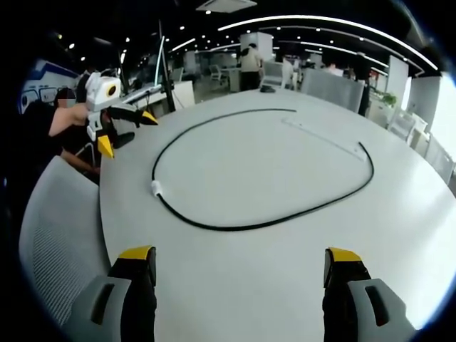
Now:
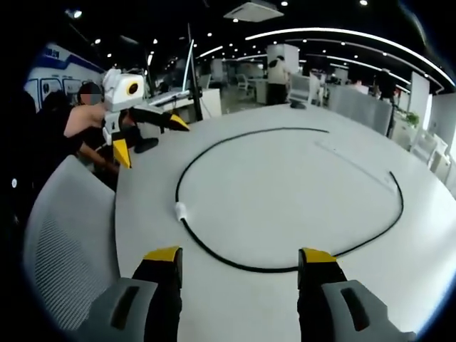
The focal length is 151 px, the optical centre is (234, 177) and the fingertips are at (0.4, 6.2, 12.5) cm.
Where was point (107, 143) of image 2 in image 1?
[92, 140]
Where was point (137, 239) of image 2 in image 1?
[121, 219]
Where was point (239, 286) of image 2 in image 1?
[213, 245]
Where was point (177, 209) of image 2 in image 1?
[153, 187]
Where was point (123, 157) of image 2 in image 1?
[107, 150]
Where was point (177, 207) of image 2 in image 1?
[153, 185]
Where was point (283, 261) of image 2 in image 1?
[254, 219]
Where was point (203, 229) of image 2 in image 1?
[178, 202]
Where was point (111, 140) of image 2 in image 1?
[95, 137]
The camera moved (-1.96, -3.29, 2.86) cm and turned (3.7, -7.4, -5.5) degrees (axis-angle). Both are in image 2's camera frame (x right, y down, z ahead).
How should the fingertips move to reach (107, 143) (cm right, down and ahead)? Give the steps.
Match in image 1: (92, 140)
Lens distortion: too large to triangulate
Depth by eye ~ 17.4 cm
Right of the camera ~ -20.1 cm
Down from the camera ~ -5.4 cm
From the fingertips = (right, down, depth) - fingertips = (-20.1, -5.4, 17.4) - (0.4, 6.2, 12.5) = (-20.5, -11.6, 4.9) cm
Between the fingers? no
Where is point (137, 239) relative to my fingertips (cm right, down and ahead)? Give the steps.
Match in image 1: (121, 219)
Lens distortion: too large to triangulate
Depth by eye ~ 20.1 cm
Right of the camera ~ -16.2 cm
Down from the camera ~ 10.6 cm
From the fingertips = (right, down, depth) - fingertips = (-16.2, 10.6, 20.1) - (0.4, 6.2, 12.5) = (-16.6, 4.4, 7.6) cm
Between the fingers? no
